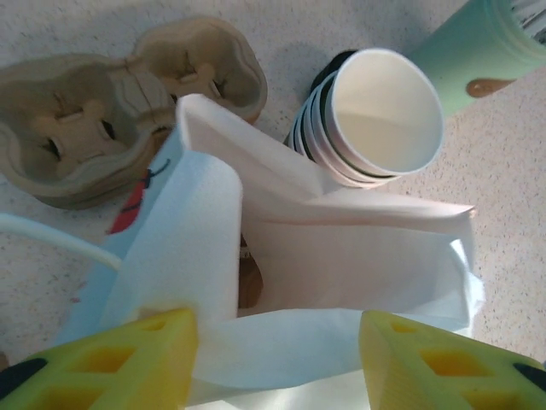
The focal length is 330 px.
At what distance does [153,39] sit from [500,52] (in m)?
0.337

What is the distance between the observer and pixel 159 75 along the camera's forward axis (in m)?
0.293

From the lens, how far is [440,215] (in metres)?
0.121

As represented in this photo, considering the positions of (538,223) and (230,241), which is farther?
(538,223)

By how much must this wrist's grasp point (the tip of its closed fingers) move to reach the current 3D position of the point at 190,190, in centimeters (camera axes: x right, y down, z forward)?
(-2.5, -3.8, 0.3)

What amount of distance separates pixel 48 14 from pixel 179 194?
374 mm

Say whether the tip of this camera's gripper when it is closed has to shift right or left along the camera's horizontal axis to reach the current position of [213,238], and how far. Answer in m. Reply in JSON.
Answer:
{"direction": "left", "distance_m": 0.018}

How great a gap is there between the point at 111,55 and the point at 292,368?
1.232 feet

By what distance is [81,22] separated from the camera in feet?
1.142

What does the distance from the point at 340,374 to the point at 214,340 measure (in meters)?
0.036

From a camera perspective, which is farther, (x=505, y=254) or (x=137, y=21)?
(x=505, y=254)

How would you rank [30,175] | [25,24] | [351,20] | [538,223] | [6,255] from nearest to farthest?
[30,175], [6,255], [25,24], [351,20], [538,223]

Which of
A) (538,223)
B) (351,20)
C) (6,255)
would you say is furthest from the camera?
(538,223)

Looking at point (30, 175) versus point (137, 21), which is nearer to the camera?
point (30, 175)

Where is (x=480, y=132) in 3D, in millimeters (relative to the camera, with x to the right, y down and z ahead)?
(306, -106, 485)

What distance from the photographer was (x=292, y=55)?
0.415 meters

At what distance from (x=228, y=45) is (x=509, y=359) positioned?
308mm

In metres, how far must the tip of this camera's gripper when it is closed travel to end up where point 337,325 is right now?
0.019

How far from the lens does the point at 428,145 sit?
23.3 cm

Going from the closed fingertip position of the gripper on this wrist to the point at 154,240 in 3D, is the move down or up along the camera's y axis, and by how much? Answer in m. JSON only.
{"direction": "up", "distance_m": 0.024}

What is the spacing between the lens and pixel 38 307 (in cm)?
29.3

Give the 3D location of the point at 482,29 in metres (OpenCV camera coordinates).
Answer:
(0.214, -0.179, 0.336)

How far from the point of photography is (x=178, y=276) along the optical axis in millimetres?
91

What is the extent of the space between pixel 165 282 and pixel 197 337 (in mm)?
19

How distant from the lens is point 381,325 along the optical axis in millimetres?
79

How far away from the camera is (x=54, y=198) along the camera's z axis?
23.3cm

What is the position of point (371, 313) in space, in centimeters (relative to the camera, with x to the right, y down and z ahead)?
(2.6, 2.8, 8.6)
